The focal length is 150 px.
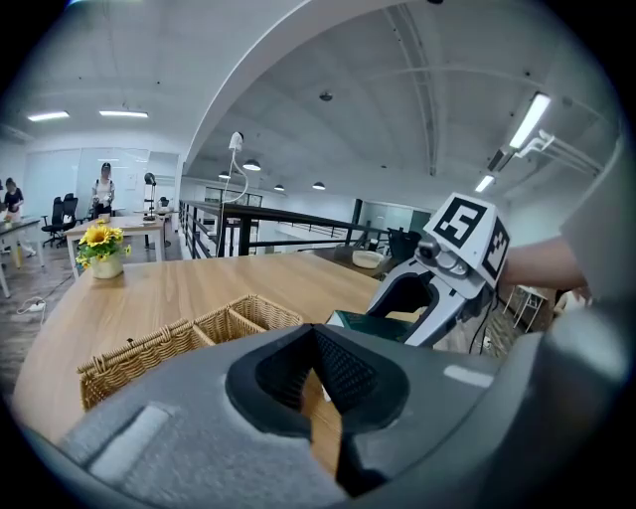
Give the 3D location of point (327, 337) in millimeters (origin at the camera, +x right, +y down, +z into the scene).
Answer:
(9, 55, 88)

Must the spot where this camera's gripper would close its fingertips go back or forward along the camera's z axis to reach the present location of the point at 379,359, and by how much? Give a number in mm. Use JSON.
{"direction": "back", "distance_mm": 56}

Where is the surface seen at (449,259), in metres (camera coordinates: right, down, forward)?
(0.150, 0.009, 0.133)

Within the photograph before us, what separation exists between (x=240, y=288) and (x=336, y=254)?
872 mm

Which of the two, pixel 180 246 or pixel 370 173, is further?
pixel 370 173

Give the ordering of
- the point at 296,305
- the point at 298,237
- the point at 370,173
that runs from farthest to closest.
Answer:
the point at 298,237, the point at 370,173, the point at 296,305

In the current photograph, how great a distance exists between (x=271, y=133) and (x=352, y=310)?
522.1cm

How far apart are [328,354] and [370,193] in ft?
19.797

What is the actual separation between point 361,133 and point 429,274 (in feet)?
15.168

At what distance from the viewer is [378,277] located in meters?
0.946

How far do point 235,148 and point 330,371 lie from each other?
40.38 inches

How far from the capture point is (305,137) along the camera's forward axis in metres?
3.953

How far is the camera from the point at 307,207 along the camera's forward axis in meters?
6.260

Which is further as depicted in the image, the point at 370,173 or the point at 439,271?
the point at 370,173

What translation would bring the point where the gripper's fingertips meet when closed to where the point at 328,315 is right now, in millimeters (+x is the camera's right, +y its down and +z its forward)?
(33, 130, 299)

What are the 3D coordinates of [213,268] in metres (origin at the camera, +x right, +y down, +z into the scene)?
(-0.406, 0.070, 0.539)

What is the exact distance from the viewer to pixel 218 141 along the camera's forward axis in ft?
12.418

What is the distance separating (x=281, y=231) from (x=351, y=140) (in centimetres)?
496.8

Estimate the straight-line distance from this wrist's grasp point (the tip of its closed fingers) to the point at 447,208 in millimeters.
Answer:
192

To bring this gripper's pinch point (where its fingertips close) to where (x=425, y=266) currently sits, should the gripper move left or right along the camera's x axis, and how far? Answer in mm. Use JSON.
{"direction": "right", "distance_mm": 138}

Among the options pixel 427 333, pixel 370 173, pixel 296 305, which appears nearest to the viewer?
pixel 427 333

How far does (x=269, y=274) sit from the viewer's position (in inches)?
23.73

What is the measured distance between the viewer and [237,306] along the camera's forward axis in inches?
9.97

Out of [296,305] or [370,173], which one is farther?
[370,173]

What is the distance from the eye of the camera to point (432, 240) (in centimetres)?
15.1

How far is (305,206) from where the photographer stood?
247.04 inches

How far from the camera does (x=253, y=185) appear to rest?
5948mm
